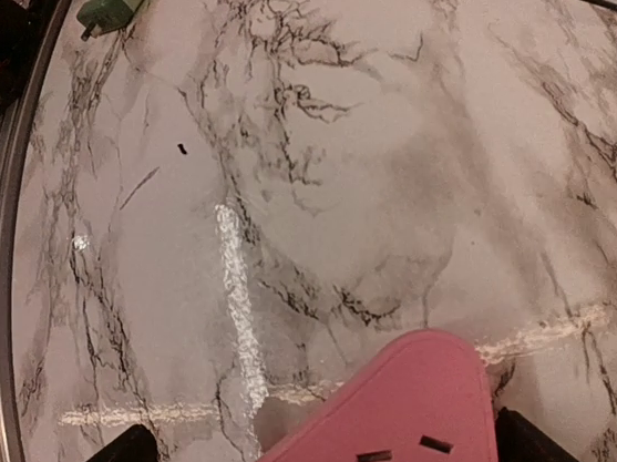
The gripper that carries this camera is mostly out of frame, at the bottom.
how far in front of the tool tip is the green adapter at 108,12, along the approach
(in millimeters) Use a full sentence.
Depth-wise, along the approach, the green adapter at 108,12 lies in front of the fingers by 193 millimeters.
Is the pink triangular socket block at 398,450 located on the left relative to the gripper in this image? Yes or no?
No.
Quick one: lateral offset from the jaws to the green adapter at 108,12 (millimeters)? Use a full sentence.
The side offset from the fingertips to the green adapter at 108,12 works out to 143 millimeters to the left.
